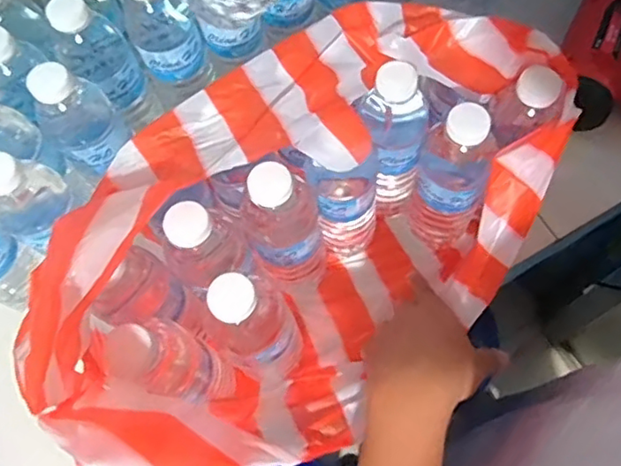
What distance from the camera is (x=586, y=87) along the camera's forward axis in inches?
22.56

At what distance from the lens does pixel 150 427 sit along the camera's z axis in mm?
328

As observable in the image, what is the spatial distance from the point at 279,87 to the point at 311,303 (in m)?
0.24

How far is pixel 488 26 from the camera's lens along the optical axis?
1.336 ft

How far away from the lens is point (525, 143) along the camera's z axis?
0.43 metres

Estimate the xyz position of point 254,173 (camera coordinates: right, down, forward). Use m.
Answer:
(-0.039, -0.042, 0.413)

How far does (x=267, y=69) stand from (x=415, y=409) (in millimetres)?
263

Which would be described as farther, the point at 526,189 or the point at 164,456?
the point at 526,189

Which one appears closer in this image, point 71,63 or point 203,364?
point 203,364

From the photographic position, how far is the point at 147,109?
2.102ft

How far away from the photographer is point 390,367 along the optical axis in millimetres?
363

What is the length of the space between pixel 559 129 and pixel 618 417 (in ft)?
0.69

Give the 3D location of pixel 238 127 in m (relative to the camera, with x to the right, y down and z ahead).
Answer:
(-0.052, -0.075, 0.419)

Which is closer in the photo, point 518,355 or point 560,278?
point 560,278

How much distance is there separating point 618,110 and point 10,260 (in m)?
0.62

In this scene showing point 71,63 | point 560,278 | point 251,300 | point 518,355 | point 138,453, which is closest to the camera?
point 138,453

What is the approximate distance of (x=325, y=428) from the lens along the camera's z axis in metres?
0.41

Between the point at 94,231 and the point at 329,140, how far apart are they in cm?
16.8

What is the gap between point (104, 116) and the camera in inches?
20.20

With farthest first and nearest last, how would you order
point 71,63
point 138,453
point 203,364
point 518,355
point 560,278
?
point 518,355, point 560,278, point 71,63, point 203,364, point 138,453

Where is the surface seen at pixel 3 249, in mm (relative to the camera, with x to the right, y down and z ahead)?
(-251, 13, 497)

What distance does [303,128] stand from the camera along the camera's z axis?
16.27 inches

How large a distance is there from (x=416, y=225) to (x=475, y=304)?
167 mm
